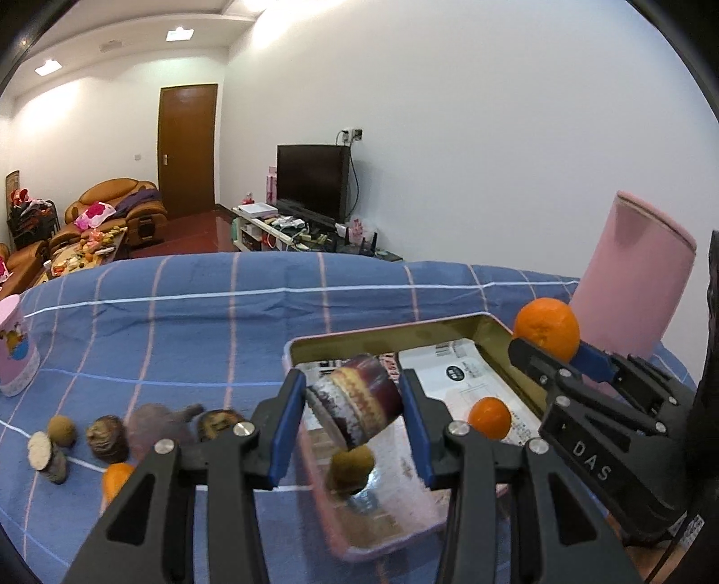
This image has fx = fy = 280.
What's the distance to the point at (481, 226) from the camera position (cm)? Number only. 103.0
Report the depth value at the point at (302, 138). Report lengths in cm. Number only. 178.1
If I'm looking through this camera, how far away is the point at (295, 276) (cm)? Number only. 26.4
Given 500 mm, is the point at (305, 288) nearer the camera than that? yes
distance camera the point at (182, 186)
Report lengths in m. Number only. 3.230
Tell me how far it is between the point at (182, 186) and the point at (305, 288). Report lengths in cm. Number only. 424.5
